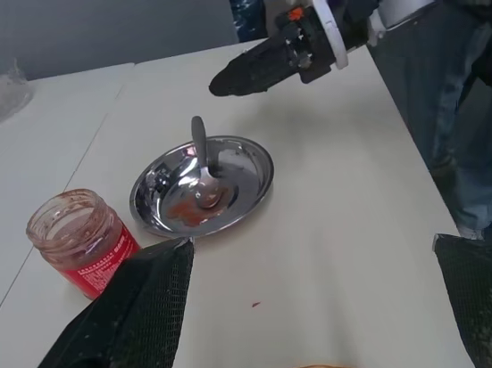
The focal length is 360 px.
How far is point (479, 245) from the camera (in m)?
0.081
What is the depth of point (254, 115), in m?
0.452
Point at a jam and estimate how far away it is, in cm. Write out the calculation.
Location: (80, 245)
Edge pixels: (54, 267), (109, 206)
Apparent span = √((109 − 54)² + (267 − 206)²) = 82 px
Actual span ≈ 5.6 cm
Depth = focal length × actual span / apparent span = 360 × 5.6 / 82 = 24.6 cm
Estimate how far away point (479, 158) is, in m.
0.914
